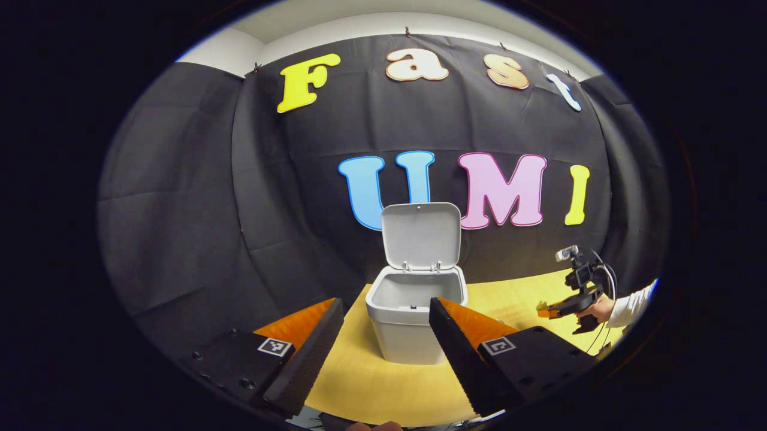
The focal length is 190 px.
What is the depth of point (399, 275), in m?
0.51
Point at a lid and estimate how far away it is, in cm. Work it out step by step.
Location: (419, 225)
Endpoints: (383, 236), (460, 236)
Apparent size = 460 - 383 = 77 px
True size ~ 19.7 cm
Distance = focal length * true size / apparent size = 190 * 19.7 / 77 = 48.6 cm
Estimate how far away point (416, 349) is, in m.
0.38
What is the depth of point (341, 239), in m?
0.76
